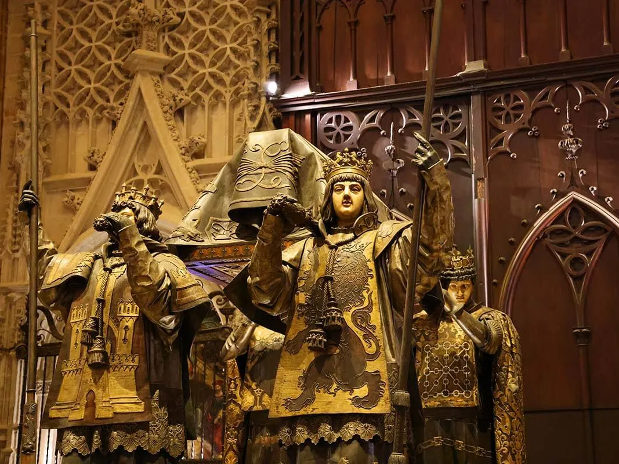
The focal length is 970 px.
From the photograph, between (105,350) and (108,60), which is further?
(108,60)

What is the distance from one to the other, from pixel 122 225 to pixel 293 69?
9.82 feet

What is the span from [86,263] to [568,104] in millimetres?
3298

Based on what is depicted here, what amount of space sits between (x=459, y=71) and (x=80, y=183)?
116 inches

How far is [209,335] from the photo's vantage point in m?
5.00

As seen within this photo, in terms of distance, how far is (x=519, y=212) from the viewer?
6.06 metres

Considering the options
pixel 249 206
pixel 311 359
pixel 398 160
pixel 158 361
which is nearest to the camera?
pixel 311 359

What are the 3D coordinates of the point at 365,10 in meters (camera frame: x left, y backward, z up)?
(-0.40, -6.93, 1.58)

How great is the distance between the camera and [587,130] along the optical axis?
20.0 feet

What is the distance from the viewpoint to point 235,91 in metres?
7.22

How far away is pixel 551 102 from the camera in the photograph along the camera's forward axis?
6208mm

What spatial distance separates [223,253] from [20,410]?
7.74 feet

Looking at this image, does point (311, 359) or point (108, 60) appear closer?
point (311, 359)

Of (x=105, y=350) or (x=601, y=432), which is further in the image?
(x=601, y=432)

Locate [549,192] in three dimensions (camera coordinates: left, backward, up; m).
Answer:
(-1.49, -6.05, 0.25)

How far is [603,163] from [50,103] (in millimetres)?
4205

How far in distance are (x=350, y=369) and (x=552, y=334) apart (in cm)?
261

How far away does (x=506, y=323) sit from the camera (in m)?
5.00

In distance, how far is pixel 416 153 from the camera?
3443mm

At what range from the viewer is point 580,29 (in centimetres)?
633

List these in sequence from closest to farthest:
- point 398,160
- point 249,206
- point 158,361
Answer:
point 158,361 → point 249,206 → point 398,160

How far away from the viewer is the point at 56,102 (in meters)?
7.61

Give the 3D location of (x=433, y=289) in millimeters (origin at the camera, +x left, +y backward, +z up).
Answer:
(-481, -3766, -221)
